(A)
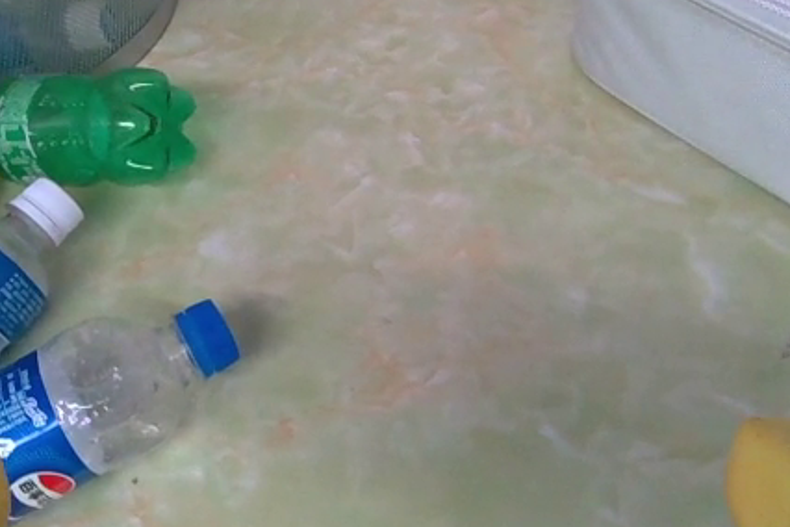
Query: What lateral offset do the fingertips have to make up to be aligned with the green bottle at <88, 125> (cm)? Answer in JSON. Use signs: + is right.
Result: {"right_cm": -13.5}
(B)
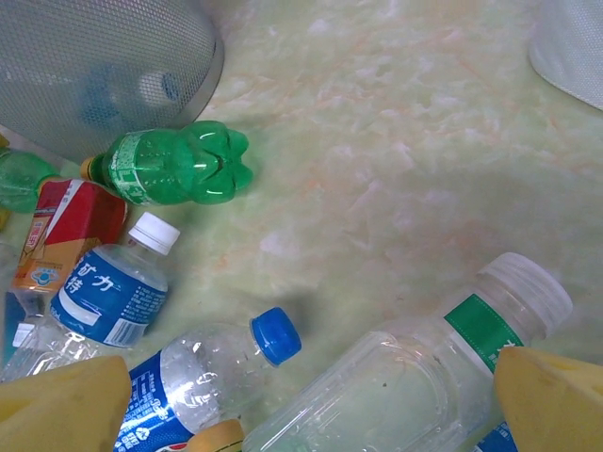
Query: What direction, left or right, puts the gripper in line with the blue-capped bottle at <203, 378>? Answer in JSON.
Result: {"result": "left"}
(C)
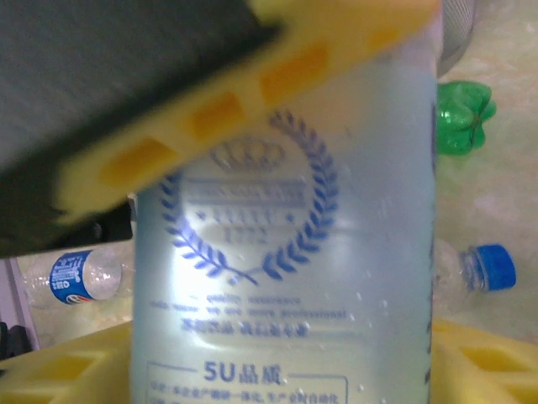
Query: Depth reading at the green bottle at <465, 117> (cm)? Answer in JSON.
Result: {"result_cm": 25.5}
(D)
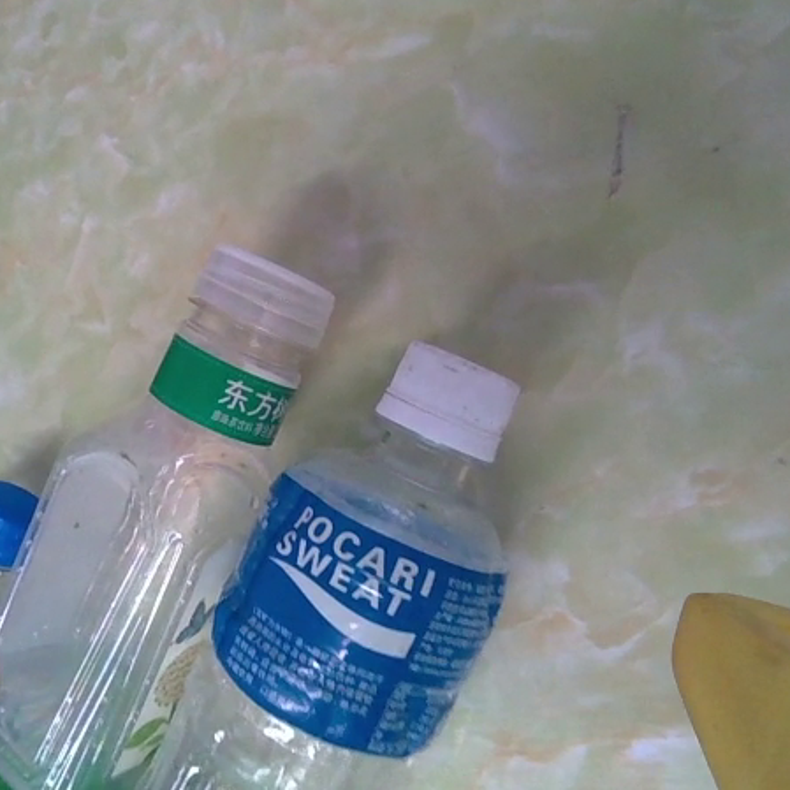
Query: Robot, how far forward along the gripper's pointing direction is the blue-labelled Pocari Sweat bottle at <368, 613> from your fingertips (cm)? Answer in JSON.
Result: {"result_cm": 3.9}
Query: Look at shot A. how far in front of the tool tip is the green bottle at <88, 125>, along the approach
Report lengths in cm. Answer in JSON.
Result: {"result_cm": 27.5}
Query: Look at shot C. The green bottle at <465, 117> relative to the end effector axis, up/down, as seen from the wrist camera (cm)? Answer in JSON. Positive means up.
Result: {"up_cm": 2.6}
